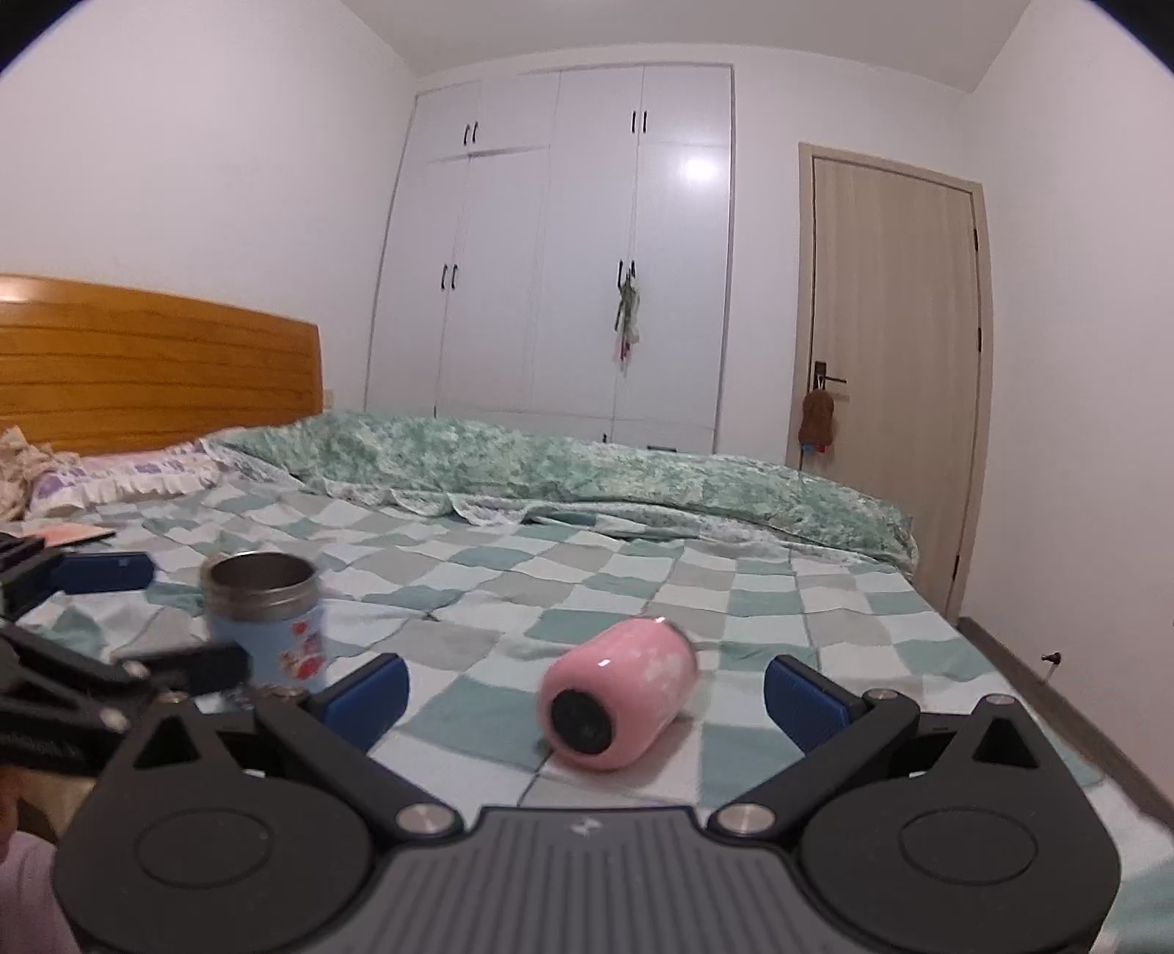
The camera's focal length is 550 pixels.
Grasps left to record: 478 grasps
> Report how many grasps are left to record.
478 grasps
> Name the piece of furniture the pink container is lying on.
The bed
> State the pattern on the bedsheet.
Checked squares
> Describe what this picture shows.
A gripper is held over a bed in a bedroom, with a pink container lying on its side and an open metal-rimmed cup nearby, and a white wardrobe and a door behind.
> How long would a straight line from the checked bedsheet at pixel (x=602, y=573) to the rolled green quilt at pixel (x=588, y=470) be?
About 40.8 centimeters.
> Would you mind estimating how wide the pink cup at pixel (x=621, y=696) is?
About 7.8 centimeters.
